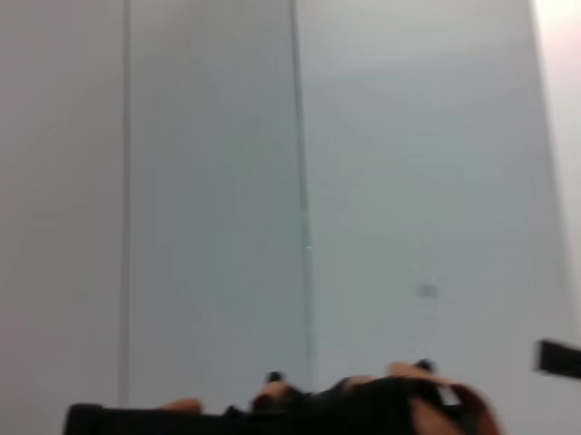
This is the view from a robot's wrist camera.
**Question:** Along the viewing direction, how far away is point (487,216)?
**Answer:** Approximately 76.4 cm.

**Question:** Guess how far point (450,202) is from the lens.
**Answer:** Approximately 78.9 cm.

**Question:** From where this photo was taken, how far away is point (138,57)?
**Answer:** Approximately 66.9 cm.

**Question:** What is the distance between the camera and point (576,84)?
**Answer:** Approximately 101.3 cm.

